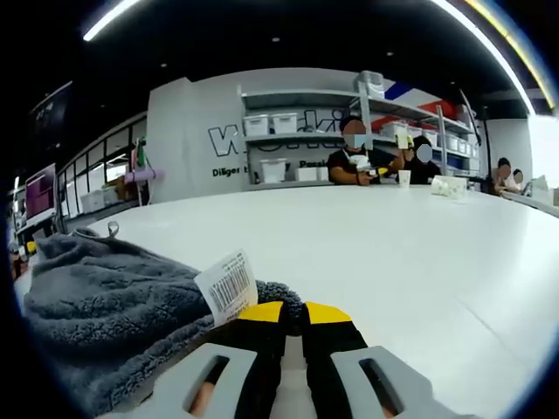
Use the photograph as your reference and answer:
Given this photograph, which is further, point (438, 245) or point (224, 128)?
point (224, 128)

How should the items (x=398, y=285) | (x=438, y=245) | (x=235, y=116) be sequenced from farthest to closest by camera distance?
(x=235, y=116)
(x=438, y=245)
(x=398, y=285)

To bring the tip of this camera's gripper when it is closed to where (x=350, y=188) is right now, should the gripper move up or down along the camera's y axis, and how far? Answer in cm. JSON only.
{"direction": "up", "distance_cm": 20.1}

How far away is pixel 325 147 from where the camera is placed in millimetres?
2595

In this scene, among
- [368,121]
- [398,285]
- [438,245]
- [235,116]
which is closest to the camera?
[398,285]

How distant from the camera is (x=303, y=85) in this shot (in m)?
2.31

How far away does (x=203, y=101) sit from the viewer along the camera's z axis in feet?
7.30

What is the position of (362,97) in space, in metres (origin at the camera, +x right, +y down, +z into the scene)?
(0.887, -1.520, 1.805)

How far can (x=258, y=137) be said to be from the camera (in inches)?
74.43

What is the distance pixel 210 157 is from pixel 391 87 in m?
3.41

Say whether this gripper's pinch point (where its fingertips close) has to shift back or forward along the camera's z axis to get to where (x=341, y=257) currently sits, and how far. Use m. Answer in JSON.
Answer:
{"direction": "forward", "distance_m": 0.090}

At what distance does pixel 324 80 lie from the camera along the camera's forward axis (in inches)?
90.76

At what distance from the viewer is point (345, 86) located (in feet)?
7.71

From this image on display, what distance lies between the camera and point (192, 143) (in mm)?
2374

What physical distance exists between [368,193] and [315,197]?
223 millimetres

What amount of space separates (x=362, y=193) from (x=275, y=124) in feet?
5.28

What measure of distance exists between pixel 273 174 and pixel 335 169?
41.82 inches

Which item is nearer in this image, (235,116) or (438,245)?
(438,245)

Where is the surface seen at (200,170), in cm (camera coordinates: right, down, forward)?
(-136.9, -74.5, 251.0)

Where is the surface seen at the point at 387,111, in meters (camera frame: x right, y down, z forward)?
(1.530, -1.714, 2.265)

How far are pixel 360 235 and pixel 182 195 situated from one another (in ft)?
9.24

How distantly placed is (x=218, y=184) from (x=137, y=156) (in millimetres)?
1369

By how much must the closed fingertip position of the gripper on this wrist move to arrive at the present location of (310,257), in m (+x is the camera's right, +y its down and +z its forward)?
(0.013, -0.008, 0.097)

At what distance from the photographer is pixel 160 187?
2313mm

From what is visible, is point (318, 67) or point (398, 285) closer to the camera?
point (398, 285)

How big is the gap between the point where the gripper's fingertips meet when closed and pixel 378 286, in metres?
0.08

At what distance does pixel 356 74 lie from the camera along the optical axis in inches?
90.06
